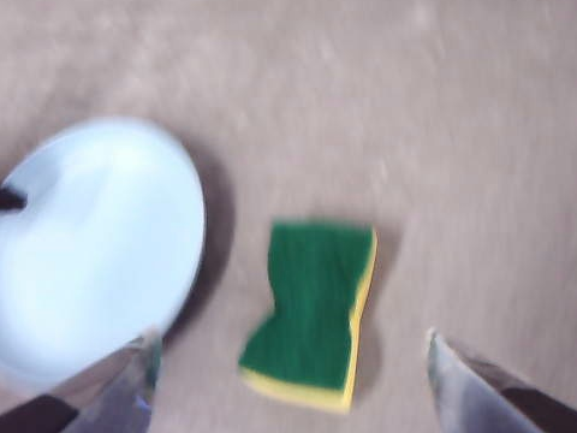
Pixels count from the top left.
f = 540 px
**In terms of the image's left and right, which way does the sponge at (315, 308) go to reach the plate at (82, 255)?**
Left

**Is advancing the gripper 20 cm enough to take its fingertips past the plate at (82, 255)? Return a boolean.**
False

